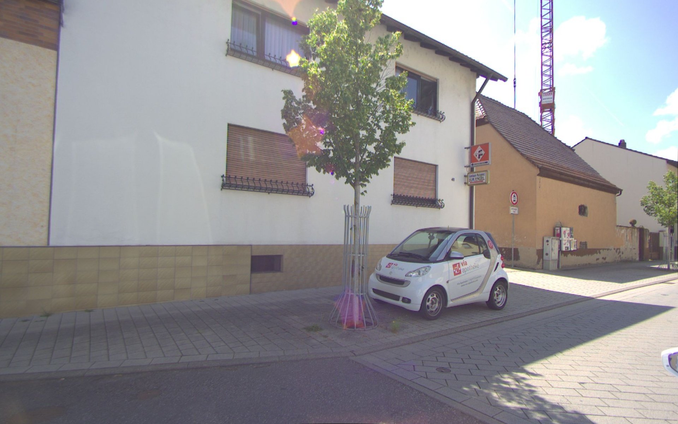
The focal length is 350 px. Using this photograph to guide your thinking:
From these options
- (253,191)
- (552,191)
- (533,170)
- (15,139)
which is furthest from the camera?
(552,191)

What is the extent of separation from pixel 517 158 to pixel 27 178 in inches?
655

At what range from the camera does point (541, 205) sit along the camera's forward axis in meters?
15.6

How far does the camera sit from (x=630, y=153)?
28.2 meters

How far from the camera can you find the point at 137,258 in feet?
20.9

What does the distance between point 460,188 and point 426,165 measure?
178 cm

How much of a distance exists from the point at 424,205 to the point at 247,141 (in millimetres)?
5861

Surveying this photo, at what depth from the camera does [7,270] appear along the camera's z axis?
5.34m

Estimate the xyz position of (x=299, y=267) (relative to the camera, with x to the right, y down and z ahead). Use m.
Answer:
(-1.01, 1.21, 8.32)

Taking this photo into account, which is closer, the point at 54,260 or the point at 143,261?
the point at 54,260

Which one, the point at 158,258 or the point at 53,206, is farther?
the point at 158,258

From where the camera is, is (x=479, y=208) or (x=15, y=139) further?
(x=479, y=208)

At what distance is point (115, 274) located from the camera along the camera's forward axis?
6.16 m

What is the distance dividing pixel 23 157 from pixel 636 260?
26.7 m

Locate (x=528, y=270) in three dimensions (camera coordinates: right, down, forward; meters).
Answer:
(7.26, 2.07, 13.49)

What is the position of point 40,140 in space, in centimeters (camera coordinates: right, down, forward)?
(-485, -114, 560)

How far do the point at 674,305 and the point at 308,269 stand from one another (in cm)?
815

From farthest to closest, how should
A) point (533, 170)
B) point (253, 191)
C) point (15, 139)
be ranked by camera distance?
point (533, 170) > point (253, 191) > point (15, 139)

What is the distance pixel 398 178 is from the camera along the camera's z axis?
34.4 feet

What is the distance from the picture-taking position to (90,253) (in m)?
5.93

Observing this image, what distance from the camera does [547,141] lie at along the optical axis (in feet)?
68.4

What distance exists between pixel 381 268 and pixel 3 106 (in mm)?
6579

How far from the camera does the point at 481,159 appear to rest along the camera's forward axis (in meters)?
11.6
